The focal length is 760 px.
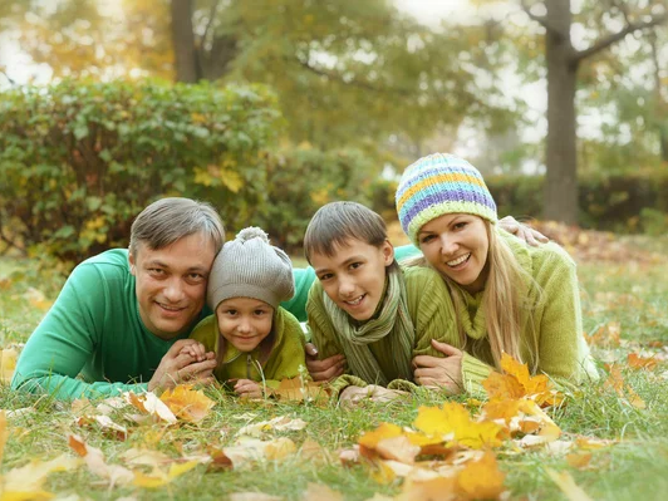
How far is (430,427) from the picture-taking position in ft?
6.51

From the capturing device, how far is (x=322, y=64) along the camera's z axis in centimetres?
1449

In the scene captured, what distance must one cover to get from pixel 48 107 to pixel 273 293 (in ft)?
11.6

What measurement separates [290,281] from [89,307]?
2.69 ft

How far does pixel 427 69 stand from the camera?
14059 mm

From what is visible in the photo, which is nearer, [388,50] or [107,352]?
[107,352]

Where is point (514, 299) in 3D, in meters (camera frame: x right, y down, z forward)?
(0.72, 0.20, 3.05)

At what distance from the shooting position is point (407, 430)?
2.04 metres

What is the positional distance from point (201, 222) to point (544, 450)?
5.31 feet

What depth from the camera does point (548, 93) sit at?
510 inches

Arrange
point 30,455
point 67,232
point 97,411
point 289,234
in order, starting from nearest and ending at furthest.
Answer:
point 30,455
point 97,411
point 67,232
point 289,234

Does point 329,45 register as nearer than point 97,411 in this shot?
No

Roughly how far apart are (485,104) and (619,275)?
7.78 m

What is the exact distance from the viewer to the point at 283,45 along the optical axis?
44.1 feet

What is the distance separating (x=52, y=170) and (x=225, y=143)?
134 centimetres

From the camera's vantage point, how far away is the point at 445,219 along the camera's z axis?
9.82ft

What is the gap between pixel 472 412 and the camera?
8.61ft

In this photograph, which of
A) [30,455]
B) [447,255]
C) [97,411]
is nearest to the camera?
[30,455]

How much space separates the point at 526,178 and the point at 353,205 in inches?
591

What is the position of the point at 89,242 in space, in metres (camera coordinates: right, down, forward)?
(-1.88, -0.06, 5.80)

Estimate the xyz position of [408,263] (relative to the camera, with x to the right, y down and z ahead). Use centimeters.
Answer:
(33, 6, 337)

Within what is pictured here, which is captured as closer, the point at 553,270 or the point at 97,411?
the point at 97,411

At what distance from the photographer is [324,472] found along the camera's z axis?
6.17 feet
